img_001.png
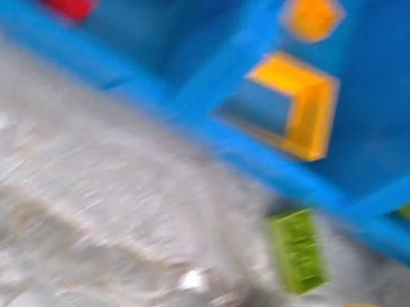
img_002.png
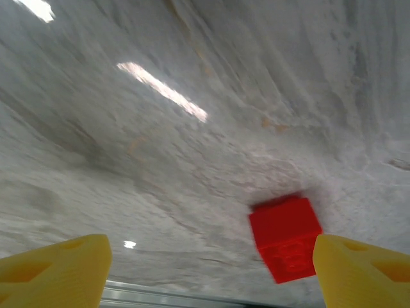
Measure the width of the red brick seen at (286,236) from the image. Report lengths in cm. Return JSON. {"result_cm": 3}
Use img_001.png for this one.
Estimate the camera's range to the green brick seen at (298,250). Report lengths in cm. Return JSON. {"result_cm": 35}
